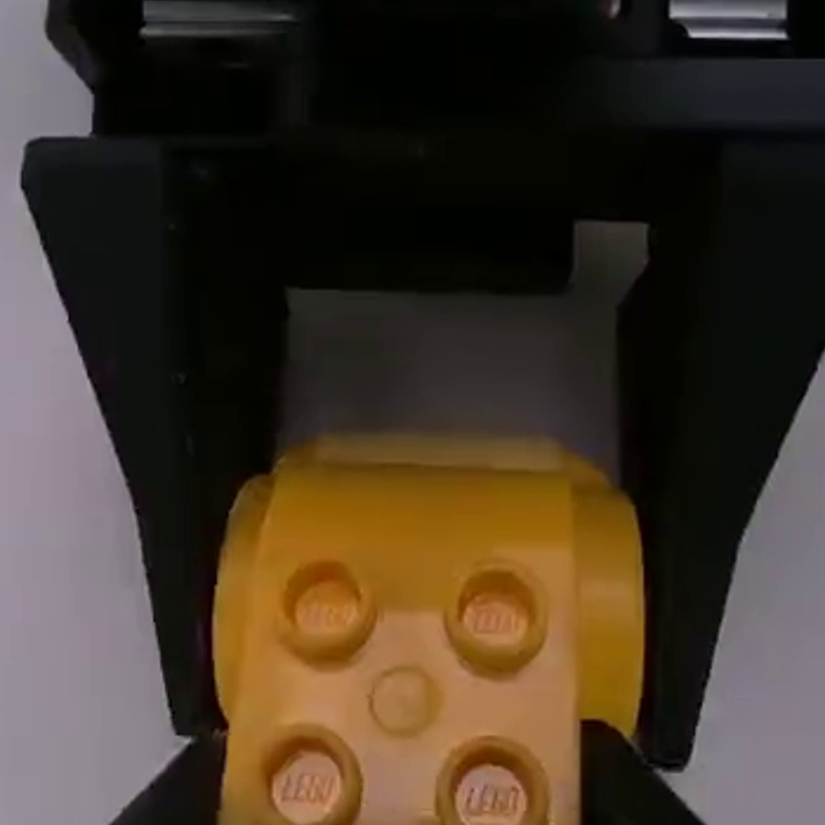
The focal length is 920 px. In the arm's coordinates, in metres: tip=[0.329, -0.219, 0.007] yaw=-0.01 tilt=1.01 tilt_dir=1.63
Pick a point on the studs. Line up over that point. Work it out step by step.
Studs: at (496, 800)
Where the gripper would land: (404, 776)
Error right in the image ~ 0.009 m
Error up in the image ~ -0.005 m
Image right, in the arm's axes = (cos(yaw), sin(yaw)) = (cos(-0.01), sin(-0.01)) = (1.000, -0.010)
Image up, in the arm's axes = (-sin(yaw), cos(yaw)) = (0.010, 1.000)
Move = error right * image right + error up * image up = 0.009 * (1.000, -0.010) + (-0.005) * (0.010, 1.000) = (0.009, -0.005) m
Target = tip + move = (0.329, -0.219) + (0.009, -0.005) = (0.338, -0.224) m
Length of the move = sqrt(0.009**2 + (-0.005)**2) = 0.010 m
Lined up before the move (within 0.02 m)? 0.010 < 0.02, so yes
